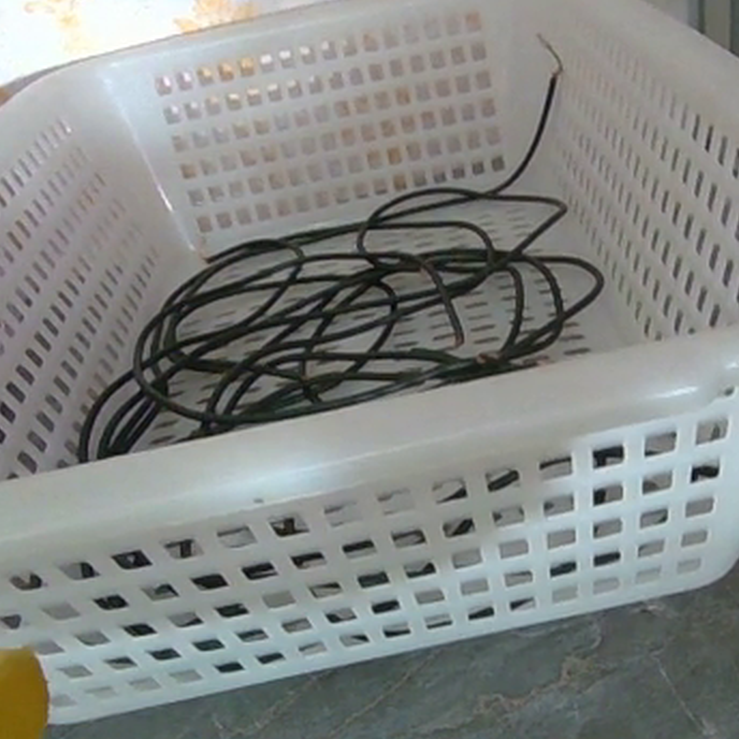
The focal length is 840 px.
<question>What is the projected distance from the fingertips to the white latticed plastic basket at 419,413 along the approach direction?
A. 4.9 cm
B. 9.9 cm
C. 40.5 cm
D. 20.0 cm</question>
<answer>A</answer>
